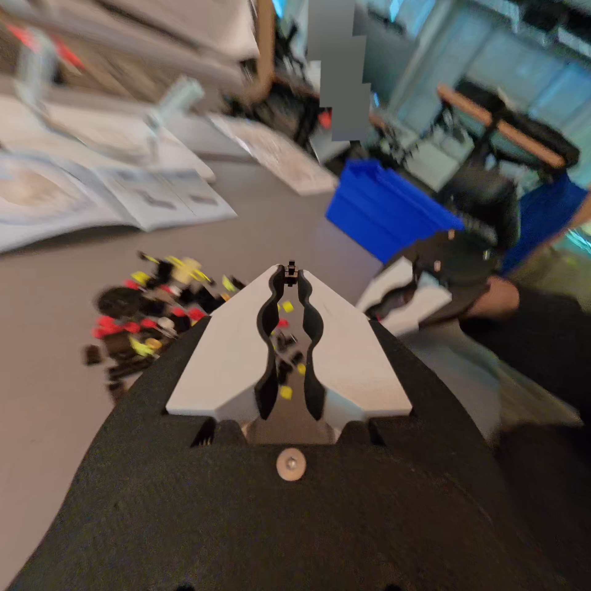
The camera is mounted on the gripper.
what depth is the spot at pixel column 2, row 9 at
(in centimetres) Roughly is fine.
16 cm
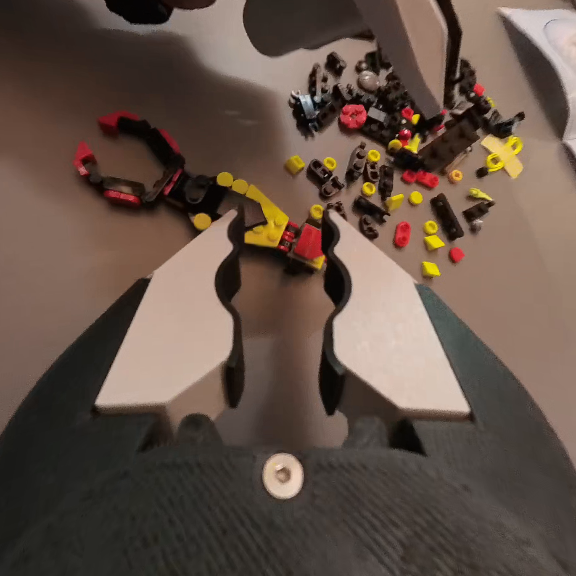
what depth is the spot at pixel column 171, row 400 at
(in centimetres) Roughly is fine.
7 cm
